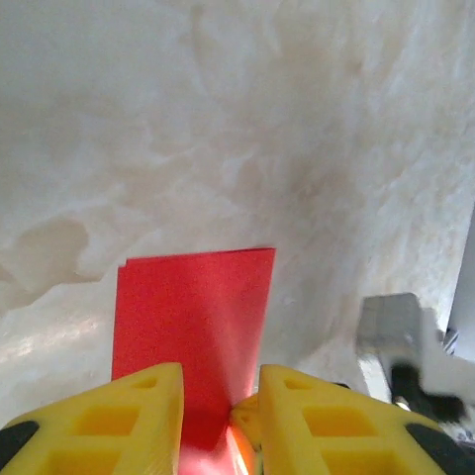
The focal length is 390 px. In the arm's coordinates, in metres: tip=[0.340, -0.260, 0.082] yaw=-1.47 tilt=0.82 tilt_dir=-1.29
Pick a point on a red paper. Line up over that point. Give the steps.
Red paper: at (190, 309)
Spot straight below the gripper: (75, 290)
Offset right in the image: about 0.055 m
Offset up in the image: about -0.029 m
Image right, in the arm's axes = (cos(yaw), sin(yaw)) = (cos(-1.47), sin(-1.47)) = (0.101, -0.995)
Image up, in the arm's axes = (-sin(yaw), cos(yaw)) = (0.995, 0.101)
Move = offset right * image right + offset up * image up = 0.055 * (0.101, -0.995) + (-0.029) * (0.995, 0.101) = (-0.023, -0.058) m
Target = tip + move = (0.340, -0.260) + (-0.023, -0.058) = (0.317, -0.318) m
Length of the move = sqrt((-0.023)^2 + (-0.058)^2) = 0.062 m
Already lined up (within 0.02 m)? 0.062 >= 0.02, so no
